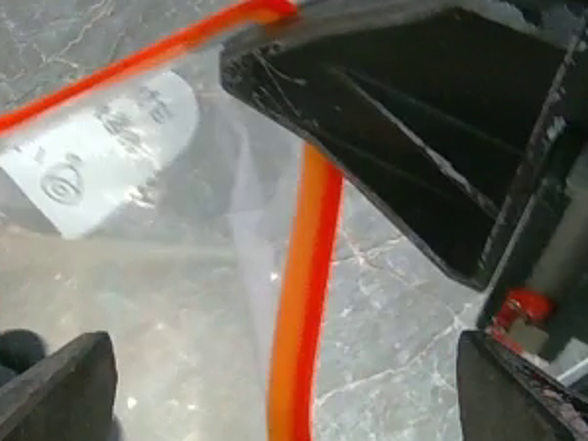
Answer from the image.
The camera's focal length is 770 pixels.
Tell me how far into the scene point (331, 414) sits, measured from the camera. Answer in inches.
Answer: 17.1 inches.
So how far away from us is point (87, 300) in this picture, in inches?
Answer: 14.6 inches.
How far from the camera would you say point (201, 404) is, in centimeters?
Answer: 39.8 centimeters.
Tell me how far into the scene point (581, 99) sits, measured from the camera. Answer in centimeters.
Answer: 11.0 centimeters.
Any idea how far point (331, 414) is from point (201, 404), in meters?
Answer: 0.079 meters.
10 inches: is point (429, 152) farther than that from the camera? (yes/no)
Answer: No.
